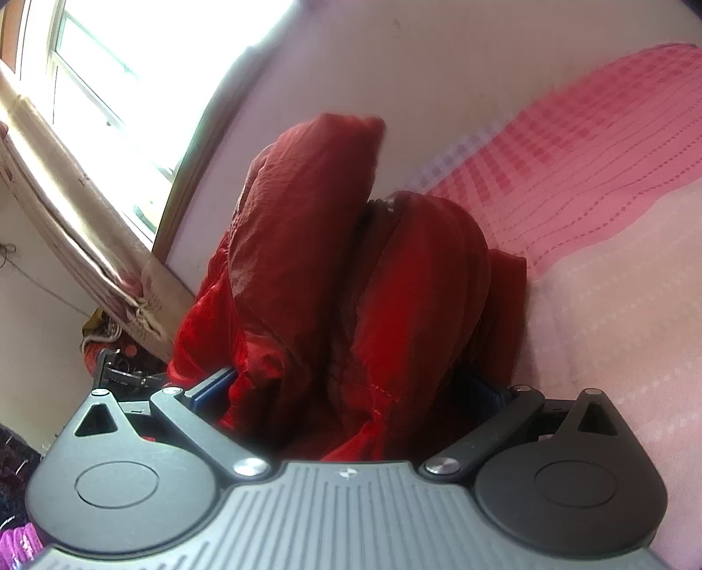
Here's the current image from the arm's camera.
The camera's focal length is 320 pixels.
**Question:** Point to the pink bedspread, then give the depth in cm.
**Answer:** (592, 154), 19.7 centimetres

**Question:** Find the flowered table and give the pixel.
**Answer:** I don't see the flowered table anywhere in the frame.

